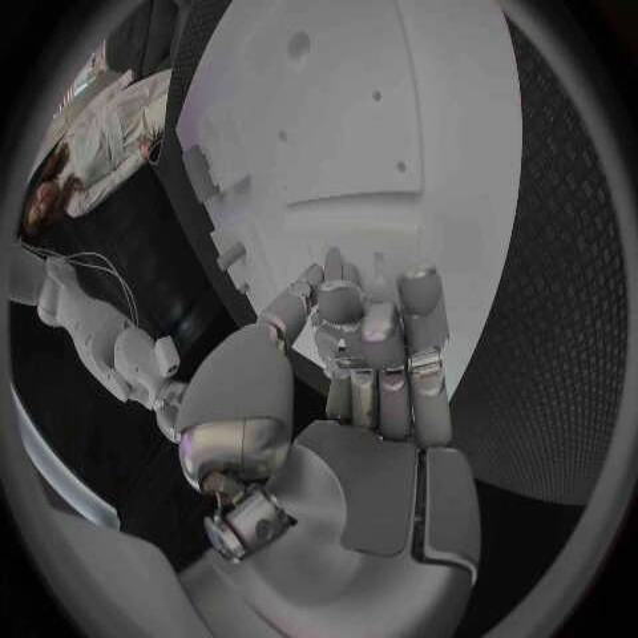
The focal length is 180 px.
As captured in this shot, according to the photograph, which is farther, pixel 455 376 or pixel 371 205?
pixel 455 376

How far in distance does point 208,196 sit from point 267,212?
94mm

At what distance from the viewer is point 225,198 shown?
0.656 ft

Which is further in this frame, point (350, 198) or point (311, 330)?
point (311, 330)

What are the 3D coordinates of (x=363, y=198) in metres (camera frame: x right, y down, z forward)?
(0.026, -0.061, 0.103)

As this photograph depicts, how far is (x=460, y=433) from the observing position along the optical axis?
171 mm

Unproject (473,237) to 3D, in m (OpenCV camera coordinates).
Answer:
(0.082, -0.035, 0.073)

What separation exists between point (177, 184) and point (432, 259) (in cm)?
49.4

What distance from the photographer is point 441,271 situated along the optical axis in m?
0.097

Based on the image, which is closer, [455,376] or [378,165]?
[378,165]

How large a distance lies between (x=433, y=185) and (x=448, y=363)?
0.114 m

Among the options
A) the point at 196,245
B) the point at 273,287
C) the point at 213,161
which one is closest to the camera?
the point at 213,161

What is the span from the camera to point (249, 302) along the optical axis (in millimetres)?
391

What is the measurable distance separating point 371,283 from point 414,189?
6.3 cm

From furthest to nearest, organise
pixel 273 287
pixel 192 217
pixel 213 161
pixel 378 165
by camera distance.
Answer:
pixel 192 217 → pixel 273 287 → pixel 213 161 → pixel 378 165

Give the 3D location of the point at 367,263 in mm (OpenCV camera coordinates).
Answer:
(32, -30, 121)

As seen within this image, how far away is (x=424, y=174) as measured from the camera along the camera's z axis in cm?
7.3

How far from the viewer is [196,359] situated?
1033 mm

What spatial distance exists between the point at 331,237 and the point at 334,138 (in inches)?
2.18

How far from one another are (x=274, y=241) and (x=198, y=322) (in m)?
1.133

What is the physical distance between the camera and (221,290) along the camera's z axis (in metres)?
0.525

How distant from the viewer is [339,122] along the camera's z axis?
0.252 ft

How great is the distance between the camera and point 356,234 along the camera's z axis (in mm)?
112
